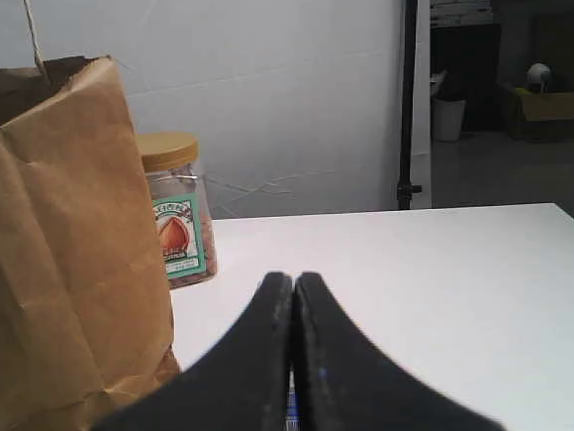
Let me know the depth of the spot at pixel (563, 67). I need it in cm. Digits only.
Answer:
340.4
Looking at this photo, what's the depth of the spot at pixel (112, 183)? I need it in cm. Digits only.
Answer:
29.2
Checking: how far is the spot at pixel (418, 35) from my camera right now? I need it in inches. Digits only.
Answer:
35.2
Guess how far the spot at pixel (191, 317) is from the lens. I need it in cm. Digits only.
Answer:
51.9
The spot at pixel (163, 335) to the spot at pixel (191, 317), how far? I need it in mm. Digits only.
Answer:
166
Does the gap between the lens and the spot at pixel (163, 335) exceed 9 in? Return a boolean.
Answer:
true
